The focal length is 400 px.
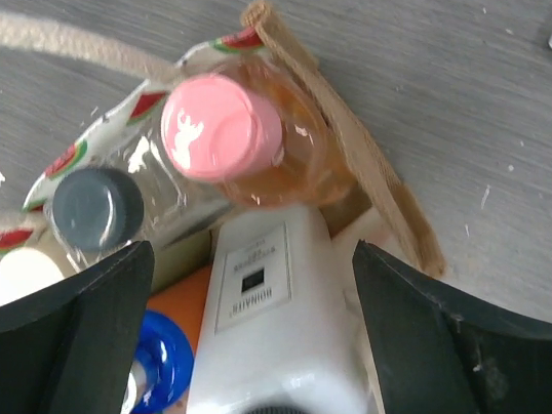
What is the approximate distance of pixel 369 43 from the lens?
11.45 inches

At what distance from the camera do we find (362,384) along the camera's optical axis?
0.18m

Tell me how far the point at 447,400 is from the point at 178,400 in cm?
16.7

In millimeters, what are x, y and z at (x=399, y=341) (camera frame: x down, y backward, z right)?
(34, -102, 31)

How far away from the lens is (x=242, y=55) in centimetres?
16.5

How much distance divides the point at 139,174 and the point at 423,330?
123mm

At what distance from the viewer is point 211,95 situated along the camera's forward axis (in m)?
0.12

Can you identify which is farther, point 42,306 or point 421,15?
point 421,15

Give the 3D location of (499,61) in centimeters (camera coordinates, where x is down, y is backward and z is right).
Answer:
(-9.8, -27.4, 15.0)

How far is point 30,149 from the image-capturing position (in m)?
0.37

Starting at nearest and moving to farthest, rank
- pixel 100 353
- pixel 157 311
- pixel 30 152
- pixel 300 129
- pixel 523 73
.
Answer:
pixel 100 353 → pixel 300 129 → pixel 157 311 → pixel 523 73 → pixel 30 152

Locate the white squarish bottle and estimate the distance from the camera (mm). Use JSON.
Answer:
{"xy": [269, 332], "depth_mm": 187}

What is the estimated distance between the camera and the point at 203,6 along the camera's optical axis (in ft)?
1.03

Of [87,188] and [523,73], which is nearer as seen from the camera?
[87,188]

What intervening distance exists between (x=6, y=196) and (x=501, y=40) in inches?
17.45

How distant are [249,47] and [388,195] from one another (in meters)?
0.09

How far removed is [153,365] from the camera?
0.659 feet

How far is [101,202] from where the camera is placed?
0.15 meters
